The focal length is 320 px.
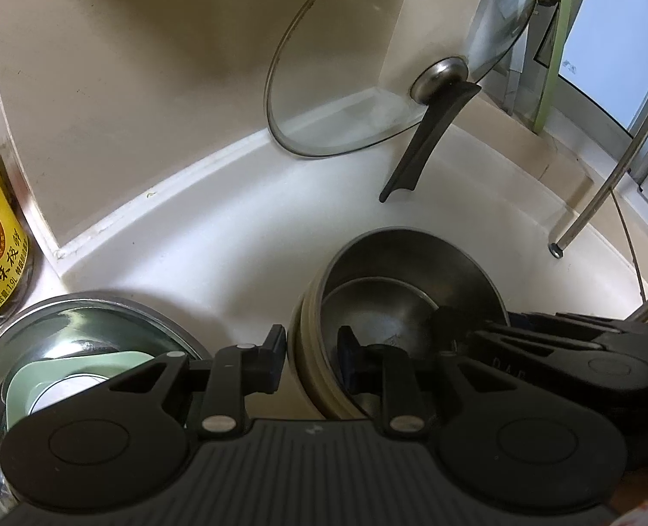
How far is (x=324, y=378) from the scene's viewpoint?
0.117 m

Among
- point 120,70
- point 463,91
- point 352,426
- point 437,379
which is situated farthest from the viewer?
point 463,91

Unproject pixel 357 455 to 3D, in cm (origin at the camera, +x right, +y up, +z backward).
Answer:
(0.6, -3.6, -5.2)

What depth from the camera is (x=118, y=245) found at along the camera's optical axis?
193mm

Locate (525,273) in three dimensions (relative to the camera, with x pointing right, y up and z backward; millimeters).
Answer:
(253, -15, -347)

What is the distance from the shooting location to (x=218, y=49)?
0.583 feet

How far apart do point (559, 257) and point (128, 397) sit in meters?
0.519

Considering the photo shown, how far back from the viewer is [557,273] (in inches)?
14.57

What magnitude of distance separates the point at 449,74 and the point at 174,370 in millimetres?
297

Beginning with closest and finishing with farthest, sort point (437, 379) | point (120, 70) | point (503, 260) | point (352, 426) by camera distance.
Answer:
point (352, 426) → point (437, 379) → point (120, 70) → point (503, 260)

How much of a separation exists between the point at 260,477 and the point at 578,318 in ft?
0.617

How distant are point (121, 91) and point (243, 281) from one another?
169 millimetres

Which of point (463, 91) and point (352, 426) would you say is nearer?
point (352, 426)

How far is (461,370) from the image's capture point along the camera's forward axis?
84 mm

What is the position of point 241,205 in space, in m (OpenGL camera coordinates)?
(-0.079, 0.055, -0.299)

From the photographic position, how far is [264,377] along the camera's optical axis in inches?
3.89

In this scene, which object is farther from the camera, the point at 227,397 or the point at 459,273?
the point at 459,273

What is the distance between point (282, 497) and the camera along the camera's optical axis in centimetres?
4.2

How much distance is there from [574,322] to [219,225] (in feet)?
0.926

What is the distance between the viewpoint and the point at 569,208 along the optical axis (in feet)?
1.246

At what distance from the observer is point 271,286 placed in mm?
257

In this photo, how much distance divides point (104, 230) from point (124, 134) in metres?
0.067
